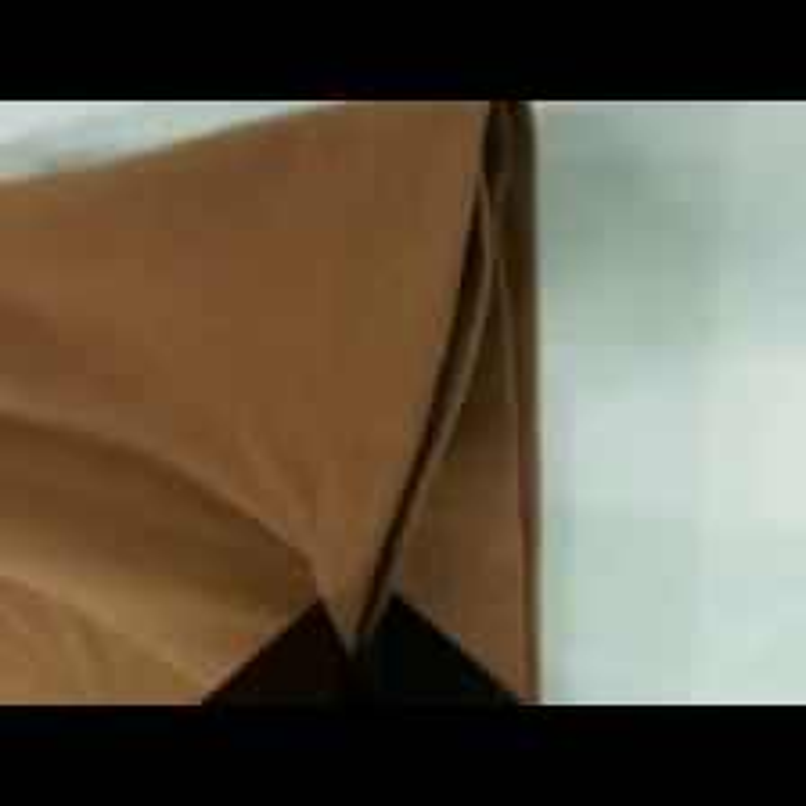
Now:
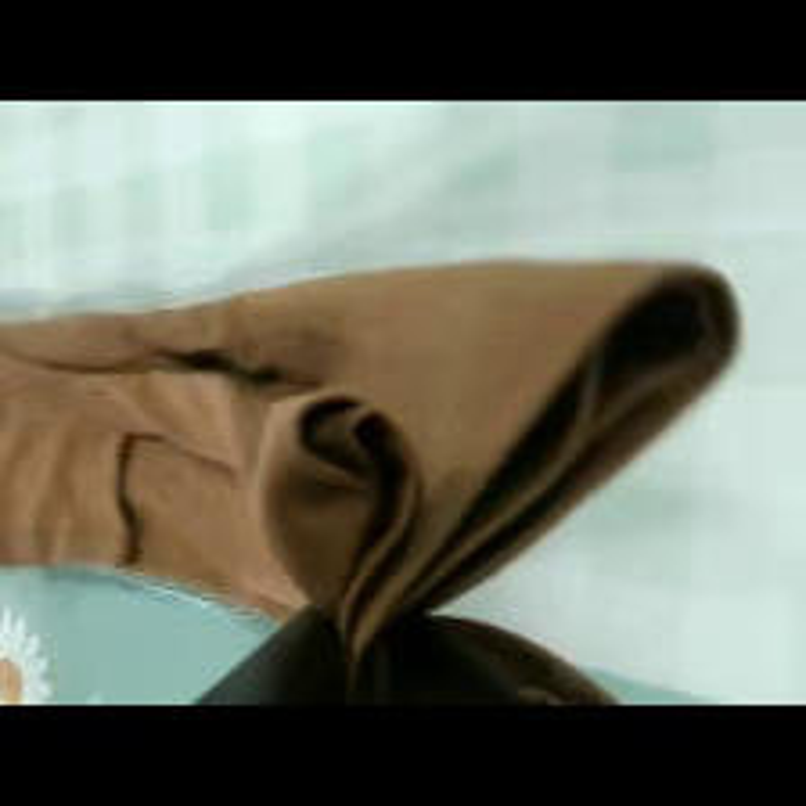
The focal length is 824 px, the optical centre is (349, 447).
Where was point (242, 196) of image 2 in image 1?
out of view
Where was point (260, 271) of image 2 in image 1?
out of view
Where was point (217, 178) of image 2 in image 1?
out of view
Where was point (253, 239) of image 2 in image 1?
out of view
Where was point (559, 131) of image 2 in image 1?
out of view
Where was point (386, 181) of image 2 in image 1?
out of view
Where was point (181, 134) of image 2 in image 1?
out of view
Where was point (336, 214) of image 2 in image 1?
out of view
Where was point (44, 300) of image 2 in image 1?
out of view
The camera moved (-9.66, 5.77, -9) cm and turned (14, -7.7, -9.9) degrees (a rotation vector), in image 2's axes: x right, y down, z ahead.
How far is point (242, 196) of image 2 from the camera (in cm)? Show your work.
In image 1: out of view, so can't triangulate
Estimated depth: about 44.5 cm
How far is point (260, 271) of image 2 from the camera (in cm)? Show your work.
In image 1: out of view, so can't triangulate
Estimated depth: about 44.4 cm
